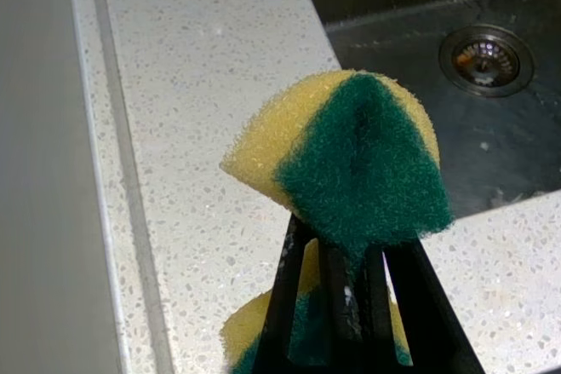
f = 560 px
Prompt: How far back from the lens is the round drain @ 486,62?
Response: The round drain @ 486,62 sits about 69.7cm away.

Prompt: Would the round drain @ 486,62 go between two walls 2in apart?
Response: no

